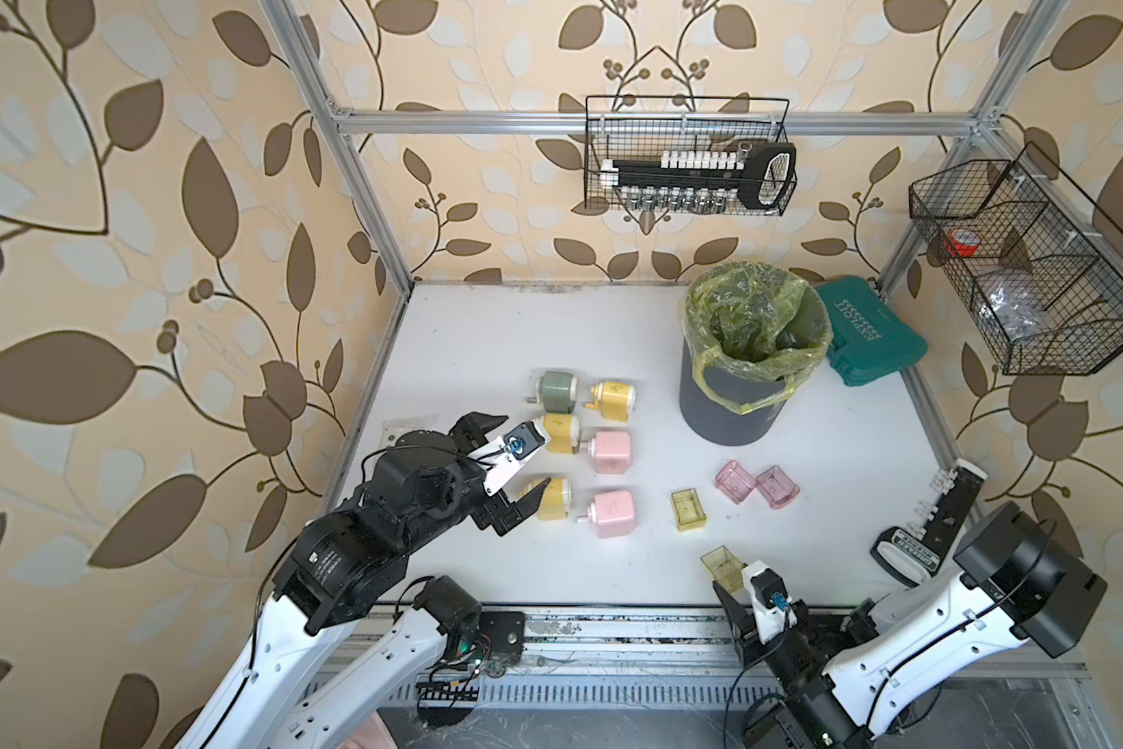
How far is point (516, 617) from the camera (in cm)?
77.1
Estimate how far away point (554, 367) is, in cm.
104.9
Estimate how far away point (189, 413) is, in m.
0.654
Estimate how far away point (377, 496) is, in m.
0.459
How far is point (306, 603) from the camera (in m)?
0.425
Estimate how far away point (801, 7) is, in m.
0.799
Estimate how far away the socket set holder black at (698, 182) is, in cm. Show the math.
Opposite edges: (697, 150), (700, 213)
Physical size: about 11.3 cm
Apparent size = sqrt((700 - 697)^2 + (213 - 150)^2) = 63 px
Focal length: about 500 px
Depth = focal length * physical size / apparent size = 500 * 11.3 / 63 = 89.7 cm
